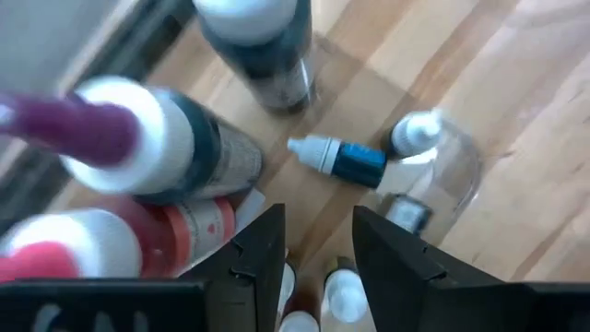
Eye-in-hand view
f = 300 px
In the wrist camera image, what side-to-side and up-down translation aligns the tool tip with the white cap near (x=246, y=21)? Answer in centimetres. You'd go 2.3 centimeters left and 6.4 centimeters up.
What's the z-distance of the white cap near (x=246, y=21) from the camera? Answer in centimetres. 7.4 centimeters.
